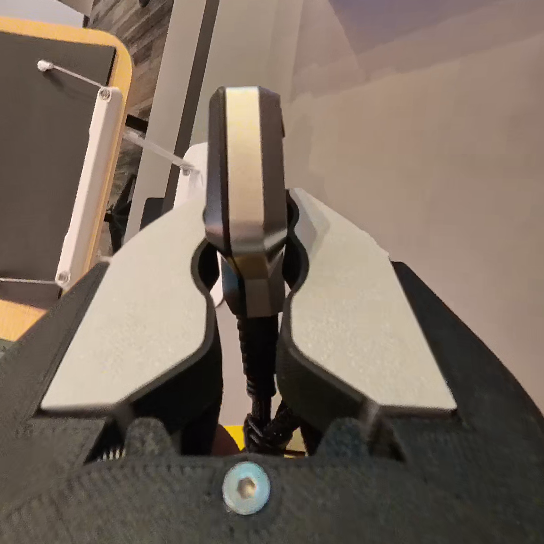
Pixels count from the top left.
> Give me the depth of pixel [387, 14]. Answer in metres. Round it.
About 0.33 m.
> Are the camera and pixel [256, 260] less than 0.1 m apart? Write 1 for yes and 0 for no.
1
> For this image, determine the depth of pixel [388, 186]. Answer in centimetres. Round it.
About 32 cm.
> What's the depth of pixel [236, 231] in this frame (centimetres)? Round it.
About 8 cm.
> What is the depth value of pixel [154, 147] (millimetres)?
About 457 mm.
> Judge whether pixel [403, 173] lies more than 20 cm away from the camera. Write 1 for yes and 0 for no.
1
